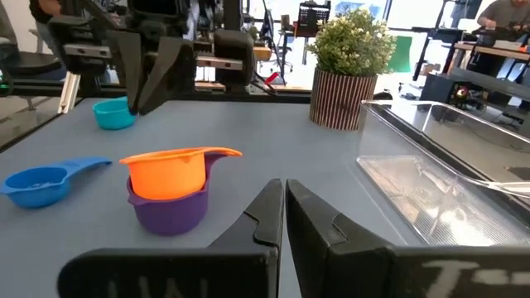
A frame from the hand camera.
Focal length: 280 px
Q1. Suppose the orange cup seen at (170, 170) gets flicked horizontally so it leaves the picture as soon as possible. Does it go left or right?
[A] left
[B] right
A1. A

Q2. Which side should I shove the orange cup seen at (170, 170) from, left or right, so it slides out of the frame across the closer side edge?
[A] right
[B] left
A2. A

